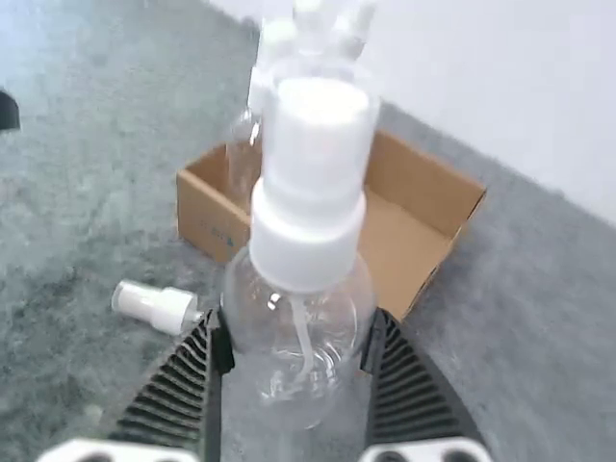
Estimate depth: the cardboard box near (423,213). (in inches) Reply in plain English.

Estimated at 13.8 inches.

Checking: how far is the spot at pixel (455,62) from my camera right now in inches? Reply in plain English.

The spot at pixel (455,62) sits about 17.2 inches away.

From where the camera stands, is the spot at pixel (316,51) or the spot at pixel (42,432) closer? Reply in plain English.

The spot at pixel (42,432) is closer.

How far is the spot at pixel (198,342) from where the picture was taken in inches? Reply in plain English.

I'd estimate 4.3 inches.

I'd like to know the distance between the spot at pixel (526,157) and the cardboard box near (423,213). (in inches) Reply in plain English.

Best guess: 6.5 inches.

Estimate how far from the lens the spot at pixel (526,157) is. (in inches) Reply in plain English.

I'd estimate 17.3 inches.

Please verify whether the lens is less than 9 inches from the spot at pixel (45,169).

no

